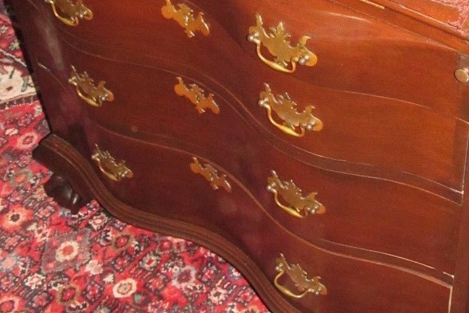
Question: please estimate depth for the brass drawer pull at (281,47)
I need it in metres. Digits only.
Answer: 1.49

Question: In three-dimensional space, how far apart are the brass drawer pull at (281,47) and the top drawer at (234,0), in metres? Digits only.
Answer: 0.10

Question: I'm wondering how far the bottom drawer at (274,244) is from the surface at (174,296). I need it in metres. Digits only.
Answer: 0.34

Question: Depth to the bottom drawer at (274,244), please. I need it in metres. Digits only.
Answer: 1.83

